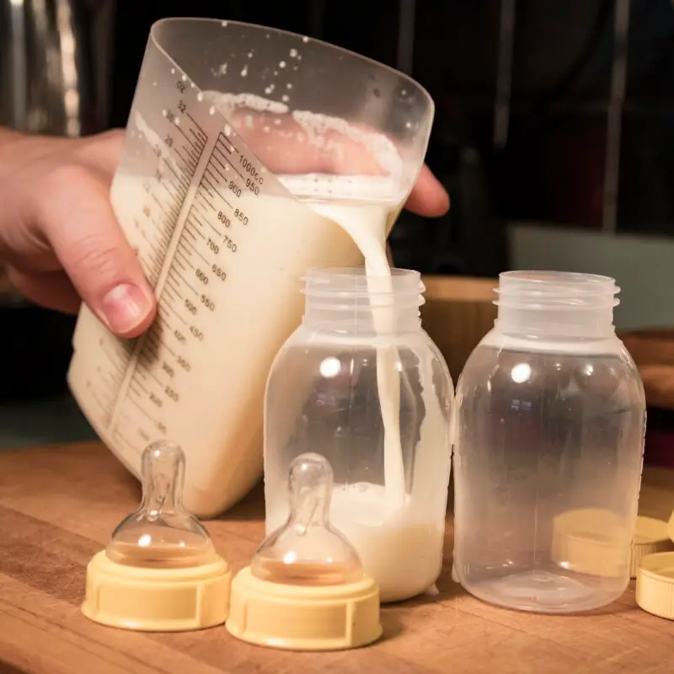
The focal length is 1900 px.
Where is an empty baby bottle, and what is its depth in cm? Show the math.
Location: (548, 448)
Edges: (540, 610), (558, 274)
Size in the image = sqrt((558 - 540)**2 + (610 - 274)**2) = 336 px
Real size ~ 10.9 cm
Distance = focal length * real size / size in the image = 1900 * 10.9 / 336 = 61.6 cm
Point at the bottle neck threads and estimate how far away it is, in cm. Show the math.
Location: (556, 305)
Edges: (495, 302), (617, 305)
Size in the image = sqrt((617 - 495)**2 + (305 - 302)**2) = 122 px
Real size ~ 3.8 cm
Distance = focal length * real size / size in the image = 1900 * 3.8 / 122 = 59.2 cm
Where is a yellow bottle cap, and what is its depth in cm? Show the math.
Location: (306, 577)
Edges: (302, 649), (311, 454)
Size in the image = sqrt((311 - 302)**2 + (649 - 454)**2) = 195 px
Real size ~ 5.8 cm
Distance = focal length * real size / size in the image = 1900 * 5.8 / 195 = 56.5 cm
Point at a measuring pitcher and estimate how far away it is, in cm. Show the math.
Location: (237, 231)
Edges: (139, 473), (307, 39)
Size in the image = sqrt((307 - 139)**2 + (473 - 39)**2) = 465 px
Real size ~ 16.9 cm
Distance = focal length * real size / size in the image = 1900 * 16.9 / 465 = 69.1 cm
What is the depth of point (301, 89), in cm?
73.1
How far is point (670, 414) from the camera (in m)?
0.845
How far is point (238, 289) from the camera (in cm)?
66.1
